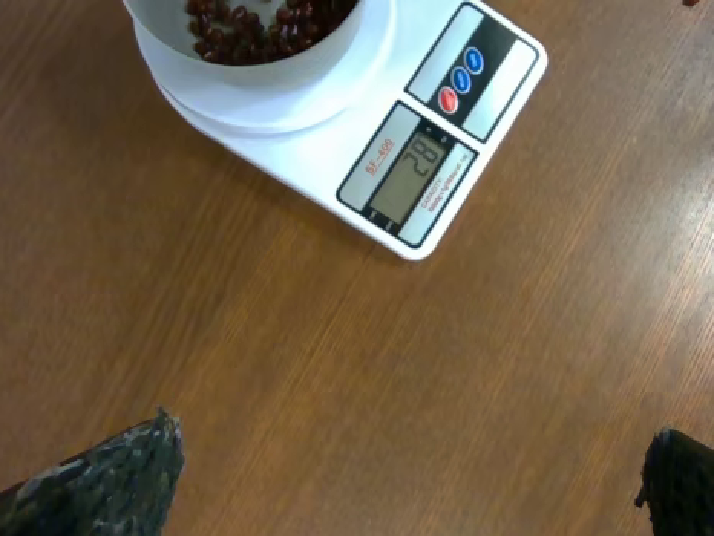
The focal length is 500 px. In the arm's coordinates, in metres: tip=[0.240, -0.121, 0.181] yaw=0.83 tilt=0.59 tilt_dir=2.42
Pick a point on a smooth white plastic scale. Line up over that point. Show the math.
Smooth white plastic scale: pixel (299, 153)
Spot straight below the gripper: (422, 381)
Error right in the picture ≈ -0.068 m
Error up in the picture ≈ 0.125 m
Picture right, in the arm's axes = (cos(yaw), sin(yaw)) = (cos(0.83), sin(0.83)) = (0.675, 0.738)
Picture up, in the arm's axes = (-sin(yaw), cos(yaw)) = (-0.738, 0.675)
Move = error right × picture right + error up × picture up = -0.068 × (0.675, 0.738) + 0.125 × (-0.738, 0.675) = (-0.138, 0.034) m
Goal = tip + move = (0.240, -0.121) + (-0.138, 0.034) = (0.102, -0.087) m
Distance to move = √((-0.138)² + 0.034²) = 0.142 m
Lined up already (within 0.02 m)? 0.142 ≥ 0.02, so no
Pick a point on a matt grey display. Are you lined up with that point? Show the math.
Matt grey display: pixel (417, 170)
Spot straight below the gripper: (422, 381)
Error right in the picture ≈ -0.003 m
Error up in the picture ≈ 0.118 m
Picture right, in the arm's axes = (cos(yaw), sin(yaw)) = (cos(0.83), sin(0.83)) = (0.675, 0.738)
Picture up, in the arm's axes = (-sin(yaw), cos(yaw)) = (-0.738, 0.675)
Move = error right × picture right + error up × picture up = -0.003 × (0.675, 0.738) + 0.118 × (-0.738, 0.675) = (-0.089, 0.077) m
Goal = tip + move = (0.240, -0.121) + (-0.089, 0.077) = (0.151, -0.044) m
Distance to move = √((-0.089)² + 0.077²) = 0.118 m
Lined up (within 0.02 m)? 0.118 ≥ 0.02, so no
